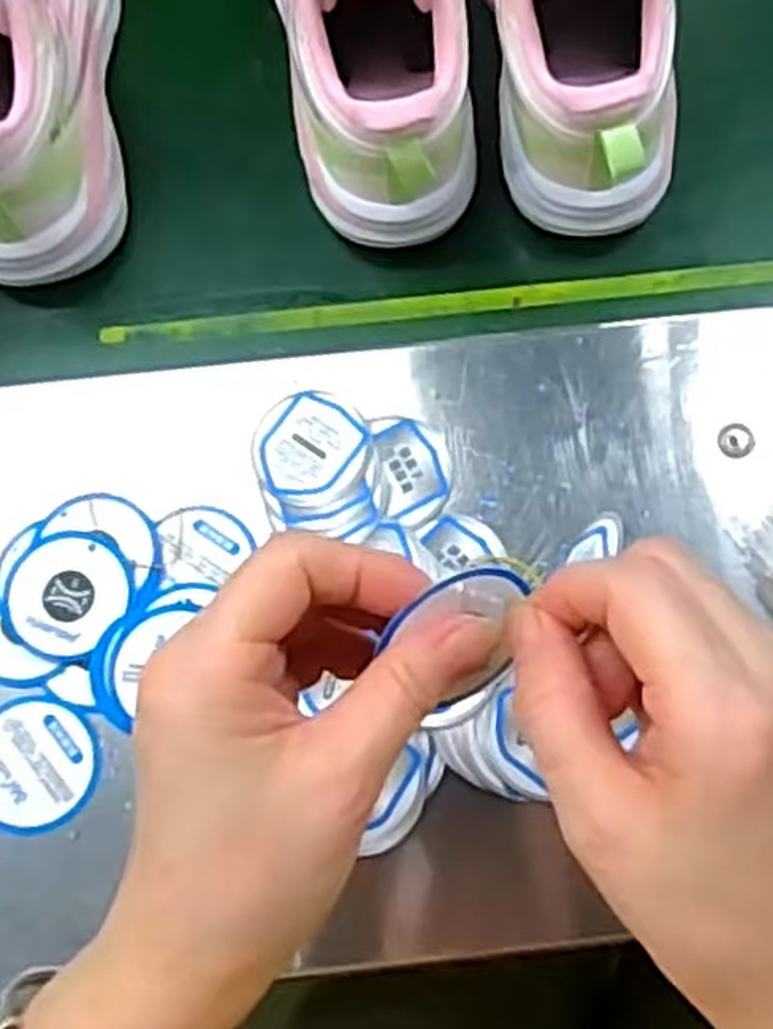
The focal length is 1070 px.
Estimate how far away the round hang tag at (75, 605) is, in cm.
41.6
